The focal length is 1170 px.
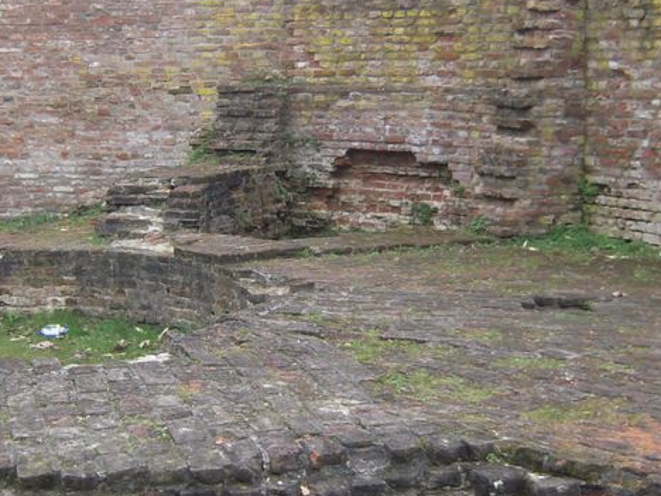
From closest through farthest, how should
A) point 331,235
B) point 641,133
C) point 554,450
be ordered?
1. point 554,450
2. point 641,133
3. point 331,235

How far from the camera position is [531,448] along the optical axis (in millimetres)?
4624

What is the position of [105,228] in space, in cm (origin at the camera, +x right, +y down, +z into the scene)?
(-226, -20, 1162)

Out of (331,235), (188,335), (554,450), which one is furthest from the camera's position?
(331,235)

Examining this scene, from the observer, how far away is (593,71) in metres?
10.2

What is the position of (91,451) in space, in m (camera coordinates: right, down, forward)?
(-0.96, 0.81, 4.64)

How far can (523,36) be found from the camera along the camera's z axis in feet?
34.6

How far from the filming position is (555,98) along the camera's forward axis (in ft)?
34.0

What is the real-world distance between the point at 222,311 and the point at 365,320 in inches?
102

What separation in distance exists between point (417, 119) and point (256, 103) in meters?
1.93

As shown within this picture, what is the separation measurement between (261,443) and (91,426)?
0.79 metres

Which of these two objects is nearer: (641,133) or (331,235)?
(641,133)

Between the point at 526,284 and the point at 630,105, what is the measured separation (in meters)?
2.29

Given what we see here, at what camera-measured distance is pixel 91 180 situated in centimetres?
1338

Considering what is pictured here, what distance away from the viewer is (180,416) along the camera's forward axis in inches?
199

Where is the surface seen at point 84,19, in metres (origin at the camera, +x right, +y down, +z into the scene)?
(-2.83, -2.62, 13.24)

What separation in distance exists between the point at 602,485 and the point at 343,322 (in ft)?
9.27

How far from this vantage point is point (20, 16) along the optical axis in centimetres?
1330

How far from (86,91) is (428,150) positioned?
4273mm

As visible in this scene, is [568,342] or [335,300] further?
[335,300]

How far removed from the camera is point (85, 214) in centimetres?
1335

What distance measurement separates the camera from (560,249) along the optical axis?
991cm

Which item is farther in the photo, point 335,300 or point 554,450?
point 335,300
